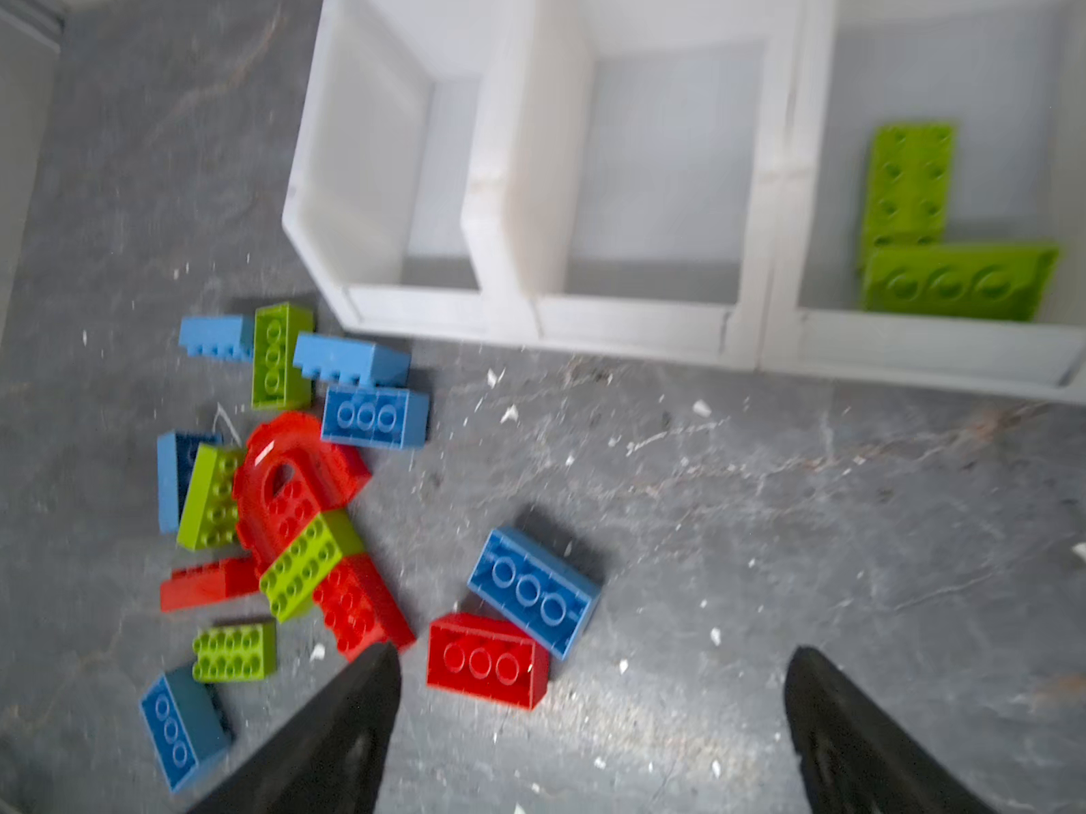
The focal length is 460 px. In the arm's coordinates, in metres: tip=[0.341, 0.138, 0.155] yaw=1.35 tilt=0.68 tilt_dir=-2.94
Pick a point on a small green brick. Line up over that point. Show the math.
Small green brick: at (282, 391)
Spot straight below the gripper: (683, 550)
Offset right in the image ~ -0.264 m
Offset up in the image ~ 0.088 m
Image right, in the arm's axes = (cos(yaw), sin(yaw)) = (cos(1.35), sin(1.35)) = (0.219, 0.976)
Image up, in the arm's axes = (-sin(yaw), cos(yaw)) = (-0.976, 0.219)
Move = offset right * image right + offset up * image up = -0.264 * (0.219, 0.976) + 0.088 * (-0.976, 0.219) = (-0.144, -0.238) m
Target = tip + move = (0.341, 0.138) + (-0.144, -0.238) = (0.197, -0.100) m
Distance to move = sqrt((-0.144)**2 + (-0.238)**2) = 0.278 m
Already lined up (within 0.02 m)? 0.278 >= 0.02, so no
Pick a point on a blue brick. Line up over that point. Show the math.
Blue brick: at (523, 579)
Spot straight below the gripper: (683, 550)
Offset right in the image ~ -0.081 m
Offset up in the image ~ -0.015 m
Image right, in the arm's axes = (cos(yaw), sin(yaw)) = (cos(1.35), sin(1.35)) = (0.219, 0.976)
Image up, in the arm's axes = (-sin(yaw), cos(yaw)) = (-0.976, 0.219)
Move = offset right * image right + offset up * image up = -0.081 * (0.219, 0.976) + (-0.015) * (-0.976, 0.219) = (-0.003, -0.082) m
Target = tip + move = (0.341, 0.138) + (-0.003, -0.082) = (0.338, 0.056) m
Distance to move = sqrt((-0.003)**2 + (-0.082)**2) = 0.082 m
Already lined up (within 0.02 m)? 0.082 >= 0.02, so no
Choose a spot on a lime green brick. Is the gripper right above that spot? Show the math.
Lime green brick: at (237, 650)
Spot straight below the gripper: (683, 550)
Offset right in the image ~ -0.300 m
Offset up in the image ~ -0.074 m
Image right, in the arm's axes = (cos(yaw), sin(yaw)) = (cos(1.35), sin(1.35)) = (0.219, 0.976)
Image up, in the arm's axes = (-sin(yaw), cos(yaw)) = (-0.976, 0.219)
Move = offset right * image right + offset up * image up = -0.300 * (0.219, 0.976) + (-0.074) * (-0.976, 0.219) = (0.007, -0.309) m
Target = tip + move = (0.341, 0.138) + (0.007, -0.309) = (0.348, -0.171) m
Distance to move = sqrt(0.007**2 + (-0.309)**2) = 0.309 m
Lined up (within 0.02 m)? 0.309 >= 0.02, so no
